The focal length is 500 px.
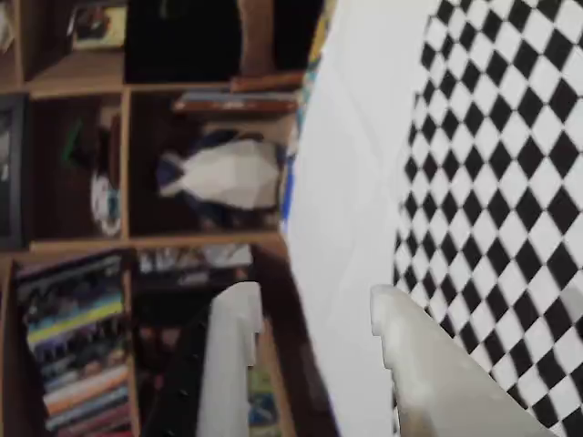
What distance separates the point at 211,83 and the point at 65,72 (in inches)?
26.27

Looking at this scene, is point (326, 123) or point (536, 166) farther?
point (326, 123)

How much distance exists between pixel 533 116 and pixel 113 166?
137.5cm

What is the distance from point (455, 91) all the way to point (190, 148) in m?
1.299

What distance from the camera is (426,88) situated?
14.61 inches

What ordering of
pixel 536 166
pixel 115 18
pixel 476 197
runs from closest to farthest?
1. pixel 536 166
2. pixel 476 197
3. pixel 115 18

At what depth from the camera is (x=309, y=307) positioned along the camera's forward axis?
0.691 meters

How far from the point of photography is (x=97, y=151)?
1547 mm

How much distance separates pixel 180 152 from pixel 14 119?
59.5cm

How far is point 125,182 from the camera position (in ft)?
4.452

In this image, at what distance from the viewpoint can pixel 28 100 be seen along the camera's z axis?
125.6 cm

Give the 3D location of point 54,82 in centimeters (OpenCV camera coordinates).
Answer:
(-91.4, -44.3, 137.4)

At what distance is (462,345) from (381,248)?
5.87 inches

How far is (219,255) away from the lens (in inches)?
50.69

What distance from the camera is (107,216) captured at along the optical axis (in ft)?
5.043

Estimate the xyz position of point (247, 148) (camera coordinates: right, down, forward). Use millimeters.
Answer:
(-234, -192, 1439)

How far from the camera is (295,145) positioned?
0.733 metres

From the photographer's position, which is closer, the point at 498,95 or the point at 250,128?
the point at 498,95

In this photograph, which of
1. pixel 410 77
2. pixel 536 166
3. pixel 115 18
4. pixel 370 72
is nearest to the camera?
pixel 536 166

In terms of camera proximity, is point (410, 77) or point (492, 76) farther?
point (410, 77)

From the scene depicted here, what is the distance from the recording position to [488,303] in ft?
0.991

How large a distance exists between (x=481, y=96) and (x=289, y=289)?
1240mm

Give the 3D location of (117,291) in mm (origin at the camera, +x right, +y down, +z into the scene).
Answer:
(-522, 191, 1128)
